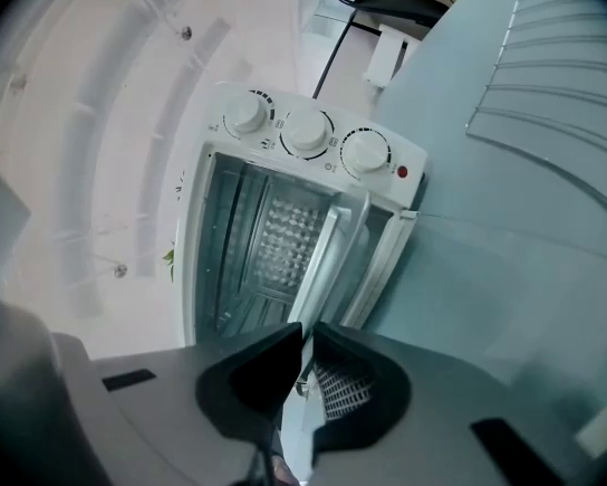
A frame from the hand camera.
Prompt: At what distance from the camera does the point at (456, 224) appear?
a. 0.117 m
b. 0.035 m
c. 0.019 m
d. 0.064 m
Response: a

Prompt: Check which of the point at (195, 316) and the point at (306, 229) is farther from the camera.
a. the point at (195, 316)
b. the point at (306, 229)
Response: b

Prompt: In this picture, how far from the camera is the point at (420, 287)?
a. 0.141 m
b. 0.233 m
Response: a

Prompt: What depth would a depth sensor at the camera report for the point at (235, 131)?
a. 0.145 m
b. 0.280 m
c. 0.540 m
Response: a

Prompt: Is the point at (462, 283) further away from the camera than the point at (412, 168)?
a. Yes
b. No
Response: b

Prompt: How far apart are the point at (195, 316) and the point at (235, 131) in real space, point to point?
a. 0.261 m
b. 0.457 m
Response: a

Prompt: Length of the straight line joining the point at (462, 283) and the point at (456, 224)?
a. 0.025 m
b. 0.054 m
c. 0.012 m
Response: b

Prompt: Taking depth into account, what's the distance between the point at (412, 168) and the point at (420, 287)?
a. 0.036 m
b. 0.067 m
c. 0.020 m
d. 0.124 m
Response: d

